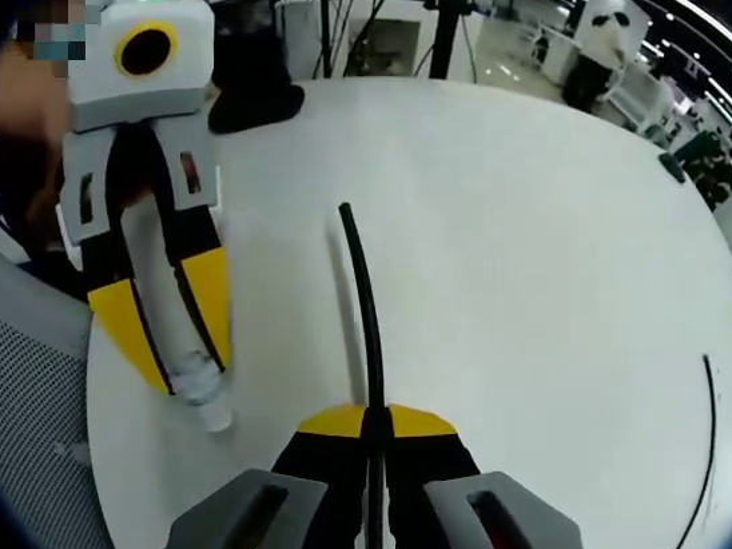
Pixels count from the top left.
(1) Between the spot at pixel <437, 314> and the spot at pixel <496, 103>, what's closest to the camera?
Solution: the spot at pixel <437, 314>
(2) The spot at pixel <422, 341> — depth (m)?
Solution: 0.142 m
(3) What's the depth of the spot at pixel <147, 303> in this frame (m)?
Solution: 0.140 m
